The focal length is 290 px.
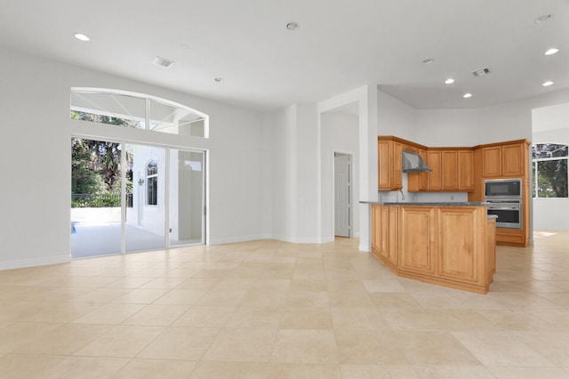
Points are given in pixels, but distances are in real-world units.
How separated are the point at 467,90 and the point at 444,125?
153 cm

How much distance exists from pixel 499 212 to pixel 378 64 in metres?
4.92

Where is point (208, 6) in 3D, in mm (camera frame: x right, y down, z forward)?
(-918, -2206, 3488)

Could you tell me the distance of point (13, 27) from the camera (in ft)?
12.9

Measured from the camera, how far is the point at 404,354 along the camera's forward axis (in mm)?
2033

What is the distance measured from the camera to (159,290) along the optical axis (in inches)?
138

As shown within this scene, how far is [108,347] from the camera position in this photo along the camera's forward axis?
7.07 ft

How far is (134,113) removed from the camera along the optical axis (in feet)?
19.6

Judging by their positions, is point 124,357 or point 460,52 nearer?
point 124,357

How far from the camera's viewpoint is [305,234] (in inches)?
282

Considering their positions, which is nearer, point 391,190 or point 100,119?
point 100,119

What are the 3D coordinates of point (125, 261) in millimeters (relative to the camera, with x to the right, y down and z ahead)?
(-2835, 1278, 5160)

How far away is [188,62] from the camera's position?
4992 mm

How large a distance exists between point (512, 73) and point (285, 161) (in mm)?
4972

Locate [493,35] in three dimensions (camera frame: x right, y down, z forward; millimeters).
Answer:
(2990, -2202, 4125)

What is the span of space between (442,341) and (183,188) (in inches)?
227

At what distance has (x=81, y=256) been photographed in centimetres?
533

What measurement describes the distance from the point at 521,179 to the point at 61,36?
9.26 meters

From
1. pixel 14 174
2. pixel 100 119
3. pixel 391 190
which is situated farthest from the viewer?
pixel 391 190

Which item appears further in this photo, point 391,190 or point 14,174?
point 391,190

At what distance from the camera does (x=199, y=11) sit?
11.7 ft

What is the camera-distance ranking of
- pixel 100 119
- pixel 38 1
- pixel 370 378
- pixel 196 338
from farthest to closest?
1. pixel 100 119
2. pixel 38 1
3. pixel 196 338
4. pixel 370 378

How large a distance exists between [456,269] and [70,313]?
4.22 meters
